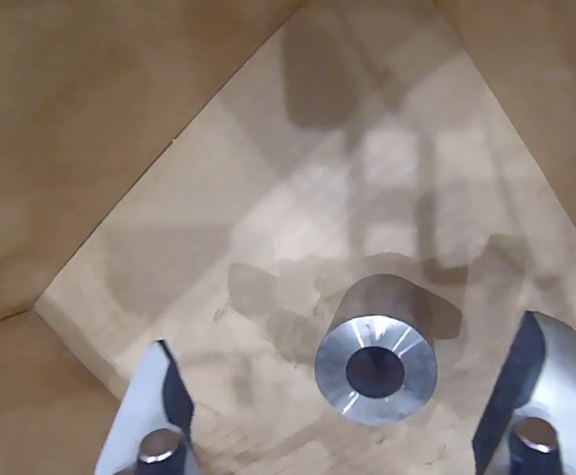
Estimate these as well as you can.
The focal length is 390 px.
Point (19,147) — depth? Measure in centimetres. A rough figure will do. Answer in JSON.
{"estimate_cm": 12}
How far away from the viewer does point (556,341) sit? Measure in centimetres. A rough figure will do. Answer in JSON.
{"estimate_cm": 8}
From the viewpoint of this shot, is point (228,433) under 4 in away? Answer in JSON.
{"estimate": false}
